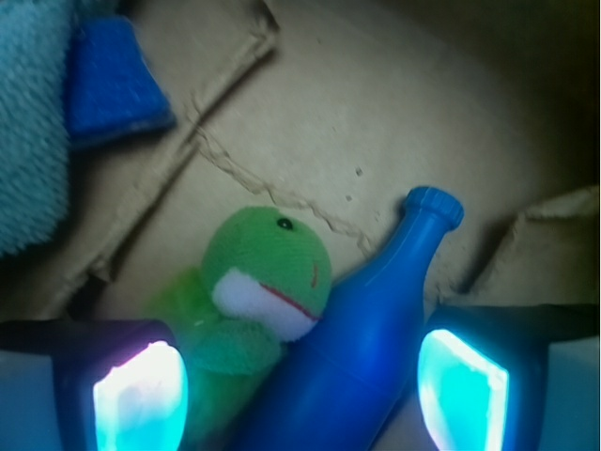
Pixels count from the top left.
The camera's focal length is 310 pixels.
the spot at (418, 220)/the teal cloth near (34, 112) closer to camera: the teal cloth near (34, 112)
the green animal near (254, 302) camera distance: 7.3 cm
farther from lens, the spot at (347, 252) or the blue bottle near (362, 338): the spot at (347, 252)
3D dist the blue bottle near (362, 338) to the green animal near (254, 302): 2.9 cm
the spot at (146, 79) z distance from camera: 7.6 cm
the spot at (371, 231) distance from lens: 10.0 cm
range to the spot at (394, 428): 9.5 cm
